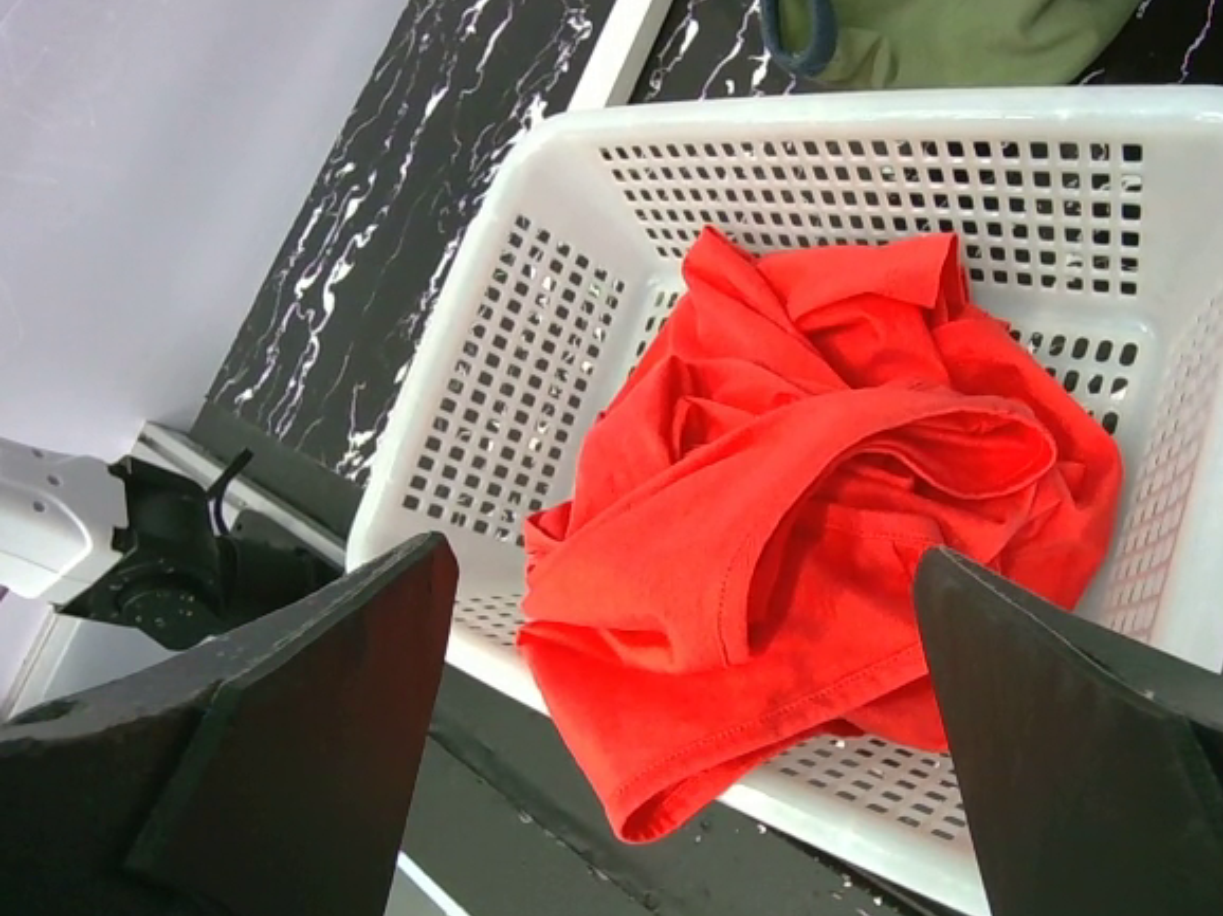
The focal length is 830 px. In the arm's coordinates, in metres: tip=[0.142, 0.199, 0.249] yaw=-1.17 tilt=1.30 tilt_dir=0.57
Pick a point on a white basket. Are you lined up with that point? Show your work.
White basket: pixel (1130, 221)
Where the gripper would land, going straight down: (913, 667)
Gap right in the image ≈ 0.092 m
Gap up in the image ≈ 0.160 m
Image right, in the arm's axes = (cos(yaw), sin(yaw)) = (cos(-1.17), sin(-1.17)) = (0.390, -0.921)
Image up, in the arm's axes = (-sin(yaw), cos(yaw)) = (0.921, 0.390)
Move = gap right · image right + gap up · image up = 0.092 · (0.390, -0.921) + 0.160 · (0.921, 0.390) = (0.183, -0.022) m
Goal = tip + move = (0.142, 0.199) + (0.183, -0.022) = (0.325, 0.177) m
Length of the move = √(0.183² + (-0.022)²) = 0.184 m
Lined up (within 0.02 m)? 0.184 ≥ 0.02, so no
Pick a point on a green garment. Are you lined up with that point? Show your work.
Green garment: pixel (927, 13)
Where the gripper would land, going straight down: (913, 667)
Gap right in the image ≈ 0.032 m
Gap up in the image ≈ 0.306 m
Image right, in the arm's axes = (cos(yaw), sin(yaw)) = (cos(-1.17), sin(-1.17)) = (0.390, -0.921)
Image up, in the arm's axes = (-sin(yaw), cos(yaw)) = (0.921, 0.390)
Move = gap right · image right + gap up · image up = 0.032 · (0.390, -0.921) + 0.306 · (0.921, 0.390) = (0.294, 0.090) m
Goal = tip + move = (0.142, 0.199) + (0.294, 0.090) = (0.436, 0.289) m
Length of the move = √(0.294² + 0.090²) = 0.307 m
Lined up (within 0.02 m)? 0.307 ≥ 0.02, so no
